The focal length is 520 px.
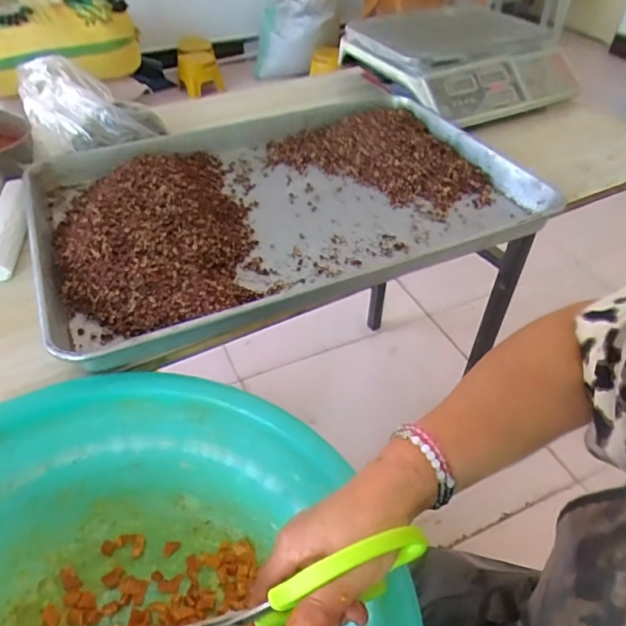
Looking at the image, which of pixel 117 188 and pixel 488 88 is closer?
pixel 117 188

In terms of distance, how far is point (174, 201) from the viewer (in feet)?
2.04

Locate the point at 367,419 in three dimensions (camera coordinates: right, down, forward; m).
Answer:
(0.151, 0.294, 1.439)

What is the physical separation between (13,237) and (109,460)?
0.29 meters

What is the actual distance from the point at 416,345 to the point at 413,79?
86.9 centimetres

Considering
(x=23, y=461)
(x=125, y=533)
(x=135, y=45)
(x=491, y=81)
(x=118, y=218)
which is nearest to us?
(x=23, y=461)

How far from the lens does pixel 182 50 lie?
2559 mm

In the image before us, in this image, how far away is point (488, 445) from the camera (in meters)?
0.36

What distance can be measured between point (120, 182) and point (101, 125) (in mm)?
172

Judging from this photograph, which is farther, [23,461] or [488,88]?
[488,88]

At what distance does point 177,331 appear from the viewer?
1.557ft

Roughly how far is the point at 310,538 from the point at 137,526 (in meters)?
0.30

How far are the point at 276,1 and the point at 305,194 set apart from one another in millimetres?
1832

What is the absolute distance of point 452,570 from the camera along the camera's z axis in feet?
1.65

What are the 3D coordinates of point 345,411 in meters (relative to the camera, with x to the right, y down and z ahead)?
(0.091, 0.273, 1.436)

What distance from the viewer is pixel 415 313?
5.277ft

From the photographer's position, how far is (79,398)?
46.0 cm

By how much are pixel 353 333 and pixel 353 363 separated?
0.341 feet

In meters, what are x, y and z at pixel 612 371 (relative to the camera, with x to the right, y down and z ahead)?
(0.204, 0.040, 0.354)

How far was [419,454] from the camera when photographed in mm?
347

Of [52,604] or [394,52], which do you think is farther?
[394,52]

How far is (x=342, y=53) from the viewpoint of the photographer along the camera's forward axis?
1013 millimetres

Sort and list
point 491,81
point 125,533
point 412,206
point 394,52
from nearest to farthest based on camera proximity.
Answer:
point 125,533, point 412,206, point 394,52, point 491,81
